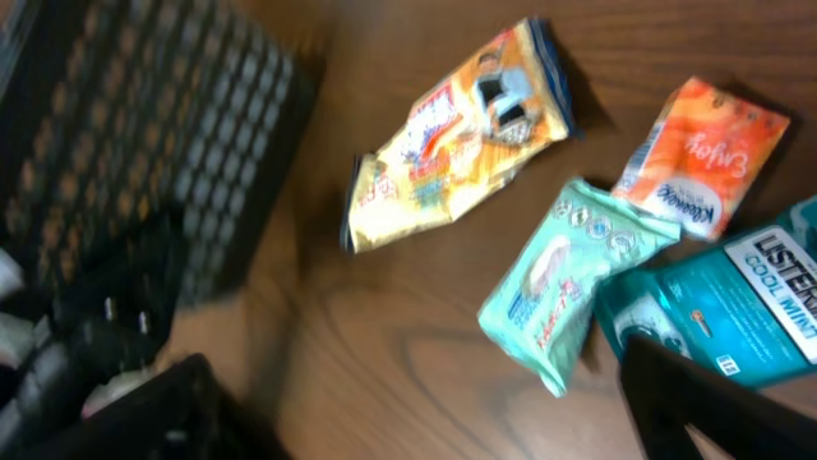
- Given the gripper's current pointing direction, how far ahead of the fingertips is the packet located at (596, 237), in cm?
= 13.9
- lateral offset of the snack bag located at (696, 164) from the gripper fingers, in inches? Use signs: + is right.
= 5.9
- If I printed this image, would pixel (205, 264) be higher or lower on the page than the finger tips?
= Higher
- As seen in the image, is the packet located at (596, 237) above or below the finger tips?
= Above
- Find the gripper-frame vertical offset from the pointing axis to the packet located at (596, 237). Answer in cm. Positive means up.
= -3.0
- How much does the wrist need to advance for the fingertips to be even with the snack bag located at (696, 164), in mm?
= 137
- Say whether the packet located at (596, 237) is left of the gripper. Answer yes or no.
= No
